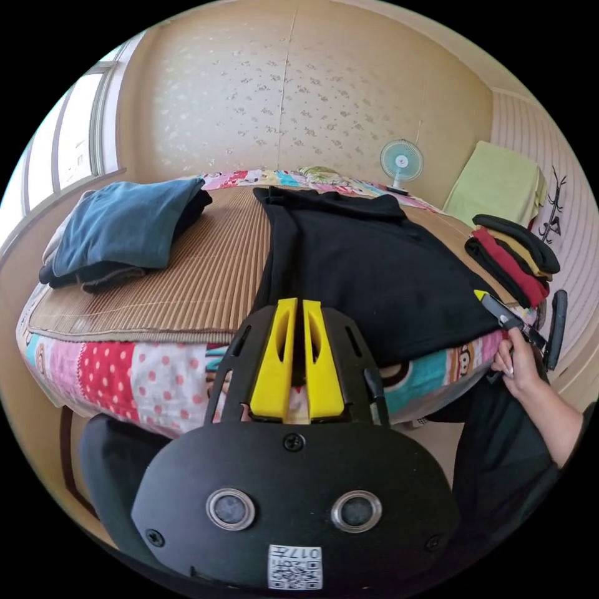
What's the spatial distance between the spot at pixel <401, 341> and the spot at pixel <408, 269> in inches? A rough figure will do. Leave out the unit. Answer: 7
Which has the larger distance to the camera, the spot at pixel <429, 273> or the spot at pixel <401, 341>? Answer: spot at pixel <429, 273>
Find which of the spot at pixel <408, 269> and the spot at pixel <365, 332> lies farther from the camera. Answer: spot at pixel <408, 269>
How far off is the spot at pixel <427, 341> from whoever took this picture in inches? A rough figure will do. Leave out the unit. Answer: 7
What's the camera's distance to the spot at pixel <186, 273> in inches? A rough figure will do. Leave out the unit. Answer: 9
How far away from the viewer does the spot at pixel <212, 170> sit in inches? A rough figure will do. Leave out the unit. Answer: 51
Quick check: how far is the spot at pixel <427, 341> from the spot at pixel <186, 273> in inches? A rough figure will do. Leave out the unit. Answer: 14
